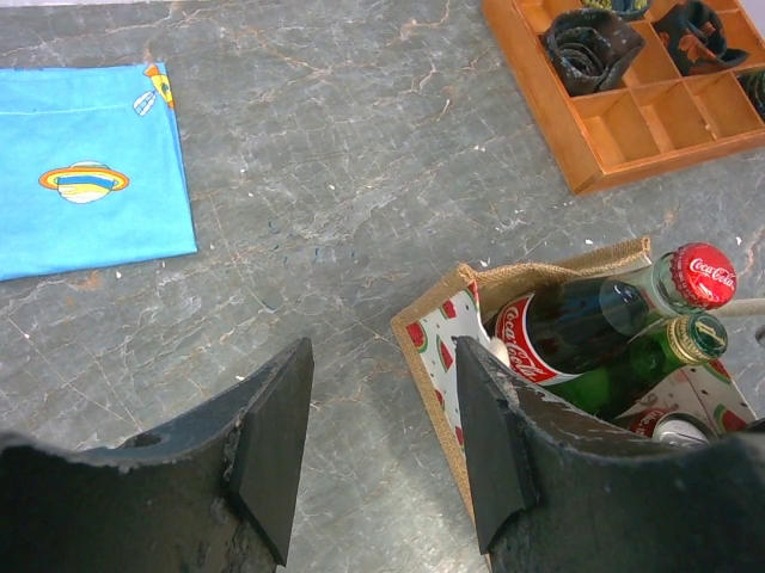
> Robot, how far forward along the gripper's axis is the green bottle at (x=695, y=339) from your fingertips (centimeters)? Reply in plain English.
The forward offset of the green bottle at (x=695, y=339) from the gripper's fingertips along the gripper's axis is 5.4 centimeters.
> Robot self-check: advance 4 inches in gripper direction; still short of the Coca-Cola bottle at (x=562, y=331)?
No
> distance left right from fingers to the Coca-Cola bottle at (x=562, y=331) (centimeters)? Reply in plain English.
The lateral offset of the Coca-Cola bottle at (x=562, y=331) from the gripper fingertips is 9.6 centimeters to the right.
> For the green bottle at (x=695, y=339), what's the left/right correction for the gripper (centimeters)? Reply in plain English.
The sideways correction needed to align the end effector with the green bottle at (x=695, y=339) is 16.7 centimeters to the right.
